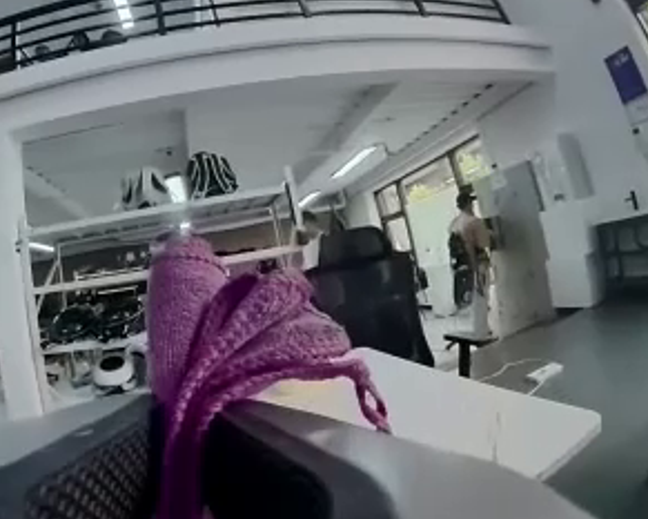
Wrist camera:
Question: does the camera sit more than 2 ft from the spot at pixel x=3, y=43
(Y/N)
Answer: Y

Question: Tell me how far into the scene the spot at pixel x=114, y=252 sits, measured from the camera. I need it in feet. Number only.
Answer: 18.8

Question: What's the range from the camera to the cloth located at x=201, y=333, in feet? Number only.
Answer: 0.3

